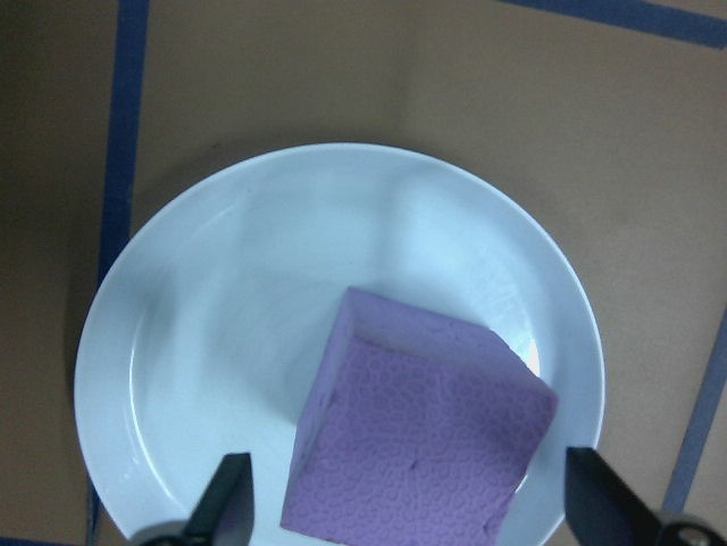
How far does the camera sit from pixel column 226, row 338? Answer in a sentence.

The camera is separated from pixel column 226, row 338 by 19.9 cm.

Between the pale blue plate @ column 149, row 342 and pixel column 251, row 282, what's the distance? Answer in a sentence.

Taking depth into account, the pale blue plate @ column 149, row 342 and pixel column 251, row 282 are 4.4 cm apart.

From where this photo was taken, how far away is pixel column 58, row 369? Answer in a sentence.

Relative to the camera, pixel column 58, row 369 sits at a depth of 20.0 cm.

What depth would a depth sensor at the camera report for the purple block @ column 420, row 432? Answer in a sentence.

In this image, the depth of the purple block @ column 420, row 432 is roughly 14.9 cm.

